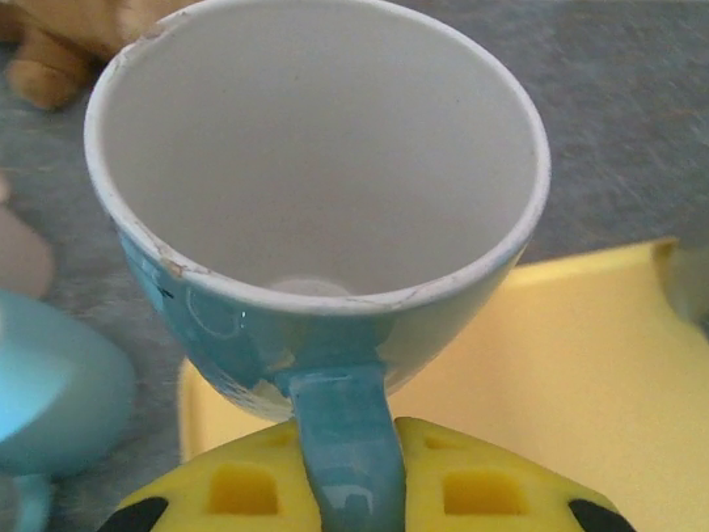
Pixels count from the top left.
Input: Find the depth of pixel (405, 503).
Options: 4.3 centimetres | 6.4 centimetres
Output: 6.4 centimetres
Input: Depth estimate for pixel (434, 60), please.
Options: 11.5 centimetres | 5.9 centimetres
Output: 11.5 centimetres
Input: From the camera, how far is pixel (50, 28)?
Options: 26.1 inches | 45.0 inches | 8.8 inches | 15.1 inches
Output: 15.1 inches
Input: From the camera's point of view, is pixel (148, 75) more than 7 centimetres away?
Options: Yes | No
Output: Yes
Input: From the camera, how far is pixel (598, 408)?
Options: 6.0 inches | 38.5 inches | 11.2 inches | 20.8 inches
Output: 11.2 inches
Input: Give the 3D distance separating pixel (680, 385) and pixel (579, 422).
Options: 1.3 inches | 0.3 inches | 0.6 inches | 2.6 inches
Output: 2.6 inches
